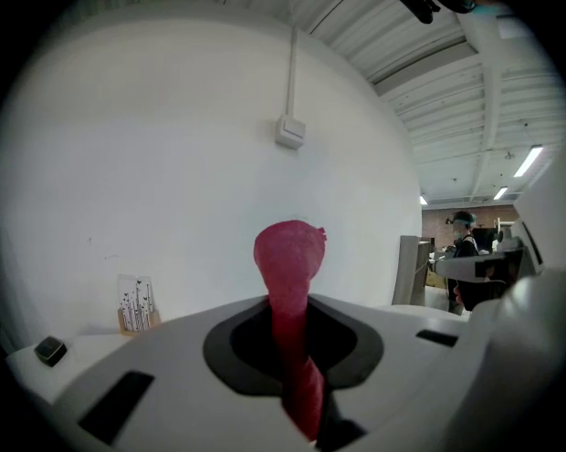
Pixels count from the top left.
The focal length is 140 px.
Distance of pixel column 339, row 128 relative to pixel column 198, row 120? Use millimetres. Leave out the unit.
546
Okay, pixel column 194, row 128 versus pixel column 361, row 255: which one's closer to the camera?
pixel column 194, row 128
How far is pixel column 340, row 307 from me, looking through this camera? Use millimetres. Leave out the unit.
79
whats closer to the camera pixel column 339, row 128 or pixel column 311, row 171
pixel column 311, row 171
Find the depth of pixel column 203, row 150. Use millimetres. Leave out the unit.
288
